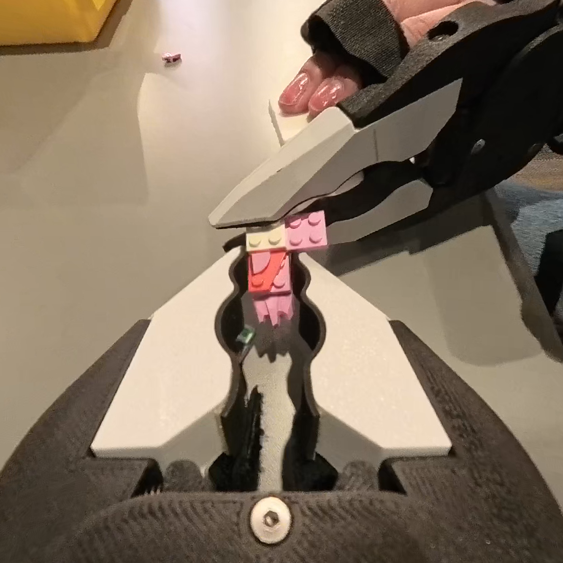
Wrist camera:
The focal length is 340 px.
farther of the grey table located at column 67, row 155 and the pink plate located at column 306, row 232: The grey table.
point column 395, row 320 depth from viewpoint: 4 inches.
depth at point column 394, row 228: 7 inches.
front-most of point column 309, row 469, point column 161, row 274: Point column 309, row 469.
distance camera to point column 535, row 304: 7 inches.
